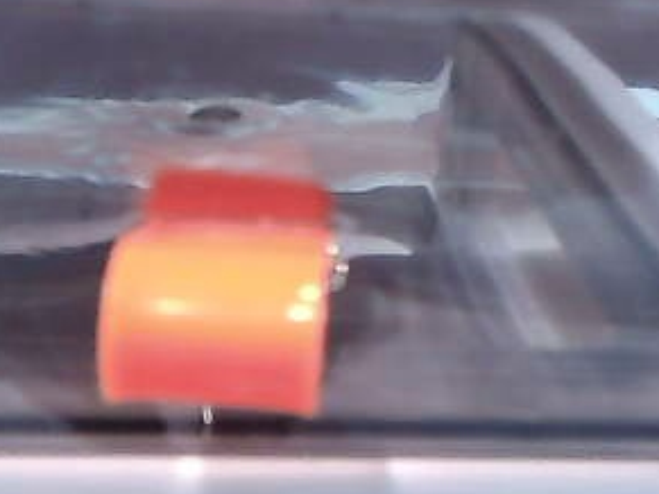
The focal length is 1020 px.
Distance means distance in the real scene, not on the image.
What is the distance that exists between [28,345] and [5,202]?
0.015m

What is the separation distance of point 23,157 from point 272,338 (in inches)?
1.24

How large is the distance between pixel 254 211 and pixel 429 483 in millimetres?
42

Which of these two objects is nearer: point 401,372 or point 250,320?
point 250,320

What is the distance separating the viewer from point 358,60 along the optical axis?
0.098m

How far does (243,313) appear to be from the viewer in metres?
0.086

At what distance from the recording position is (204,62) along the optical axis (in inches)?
3.81

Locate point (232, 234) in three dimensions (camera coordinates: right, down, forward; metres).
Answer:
(-0.009, -0.001, 0.092)

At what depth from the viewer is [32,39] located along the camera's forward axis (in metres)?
0.093

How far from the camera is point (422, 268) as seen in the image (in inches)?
4.28

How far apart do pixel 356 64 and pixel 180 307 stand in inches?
1.17

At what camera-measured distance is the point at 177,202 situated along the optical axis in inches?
3.73

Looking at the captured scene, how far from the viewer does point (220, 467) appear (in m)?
0.112

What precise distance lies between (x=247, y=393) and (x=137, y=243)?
0.054ft

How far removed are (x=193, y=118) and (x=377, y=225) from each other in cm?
2.1

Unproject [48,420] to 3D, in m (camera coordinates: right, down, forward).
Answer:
(-0.029, 0.018, 0.105)

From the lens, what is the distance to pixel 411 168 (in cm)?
10.3

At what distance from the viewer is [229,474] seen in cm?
11.2

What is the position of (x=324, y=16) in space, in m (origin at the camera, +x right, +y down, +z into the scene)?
(0.000, -0.021, 0.096)
